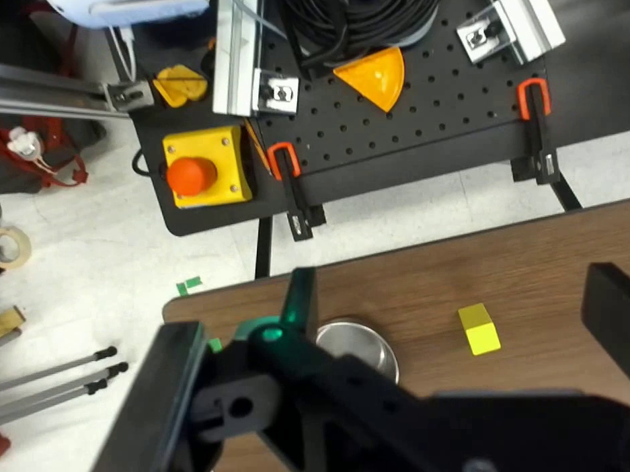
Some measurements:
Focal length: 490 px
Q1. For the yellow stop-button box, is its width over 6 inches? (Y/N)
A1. N

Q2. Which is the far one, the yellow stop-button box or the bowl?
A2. the bowl

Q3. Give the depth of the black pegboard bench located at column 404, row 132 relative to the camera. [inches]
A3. 20.4 inches

